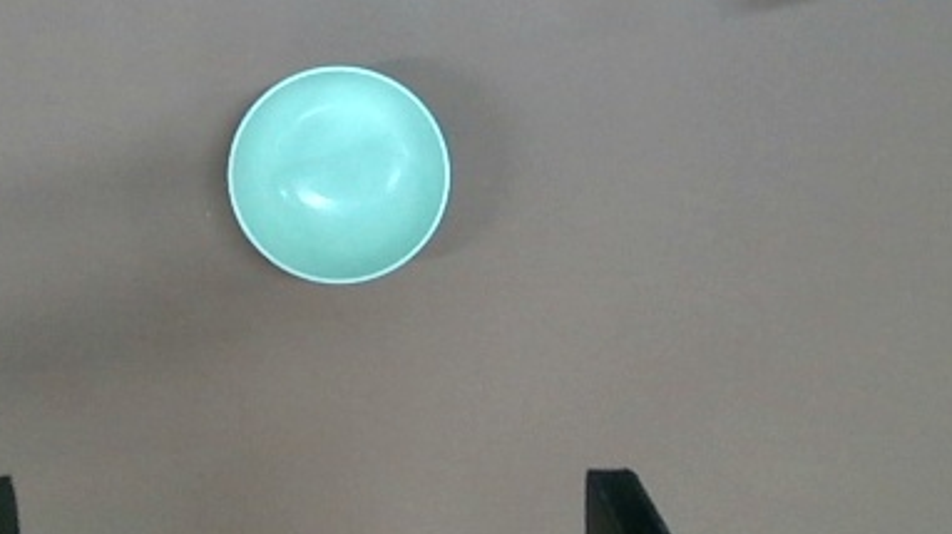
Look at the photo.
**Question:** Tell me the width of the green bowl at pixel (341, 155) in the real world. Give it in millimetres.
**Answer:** Something like 139 mm.

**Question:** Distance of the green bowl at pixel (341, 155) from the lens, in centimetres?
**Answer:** 63.2 cm from the camera.

